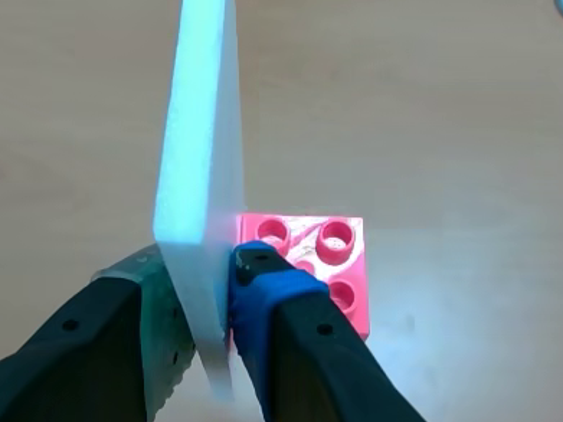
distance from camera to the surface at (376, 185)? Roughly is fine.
29 centimetres
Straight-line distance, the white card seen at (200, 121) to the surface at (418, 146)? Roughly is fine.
25 centimetres
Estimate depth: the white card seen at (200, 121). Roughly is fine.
8 centimetres
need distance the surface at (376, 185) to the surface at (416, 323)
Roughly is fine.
8 centimetres
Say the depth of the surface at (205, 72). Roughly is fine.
8 centimetres
